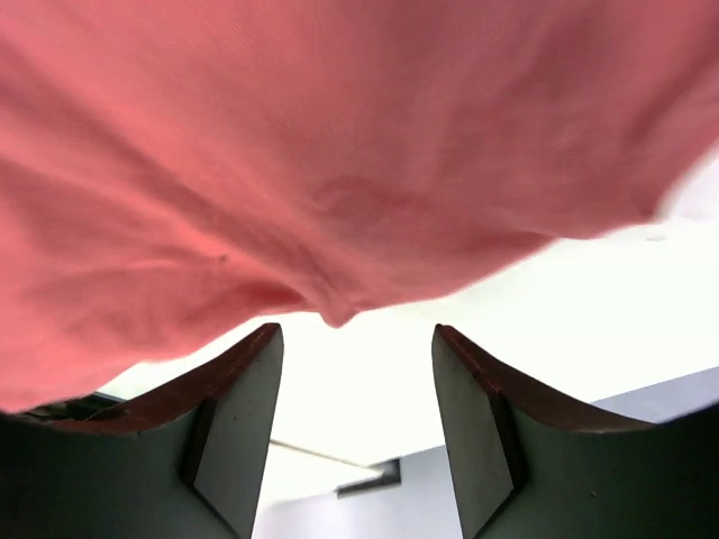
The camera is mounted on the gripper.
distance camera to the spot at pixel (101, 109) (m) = 0.142
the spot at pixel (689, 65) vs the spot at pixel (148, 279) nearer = spot at pixel (689, 65)
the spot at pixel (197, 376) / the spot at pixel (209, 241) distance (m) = 0.103
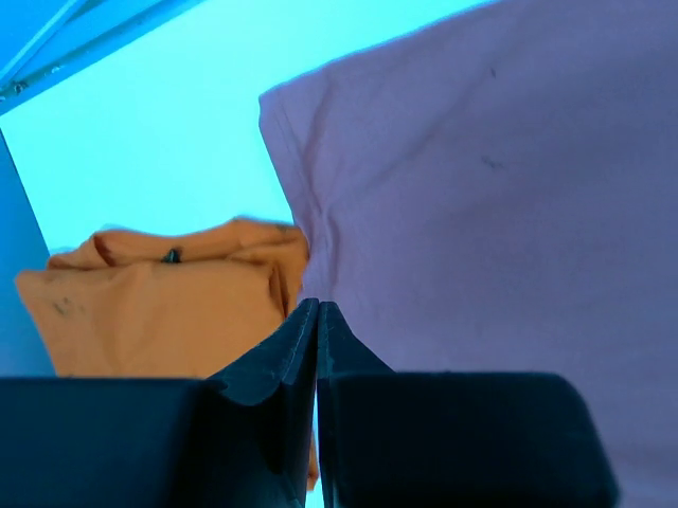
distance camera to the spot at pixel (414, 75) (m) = 0.254
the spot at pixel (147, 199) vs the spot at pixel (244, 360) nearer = spot at pixel (244, 360)
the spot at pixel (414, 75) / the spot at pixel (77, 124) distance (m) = 0.280
